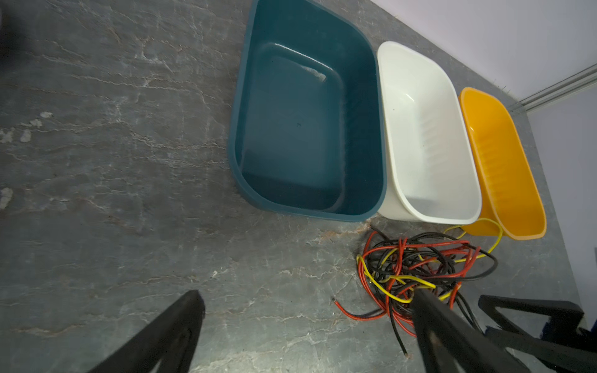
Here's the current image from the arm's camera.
Operator: Relative to the gripper, where exactly is the teal bin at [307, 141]: left/right, above/below, ahead/behind (inches)? Write numbers in words.
Robot: Right: zero inches / up: zero inches / forward: eight inches.
Operator: If we only count the gripper's forward direction, how far is the white plastic tray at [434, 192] from the fingertips (inches)? Write numbers in words.
Robot: Nine inches.
Operator: In this wrist-cam shot, is the white plastic tray right of the fingers?
Robot: Yes.
